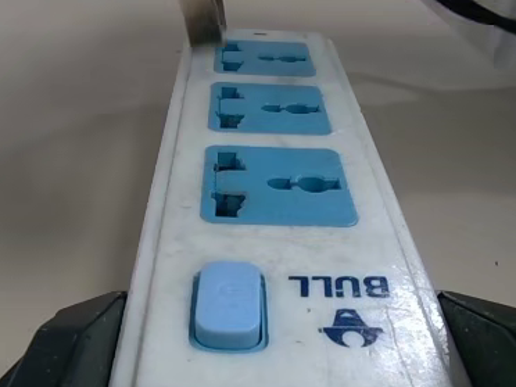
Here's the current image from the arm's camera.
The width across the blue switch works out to 1.3 centimetres.
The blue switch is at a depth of 9.0 centimetres.
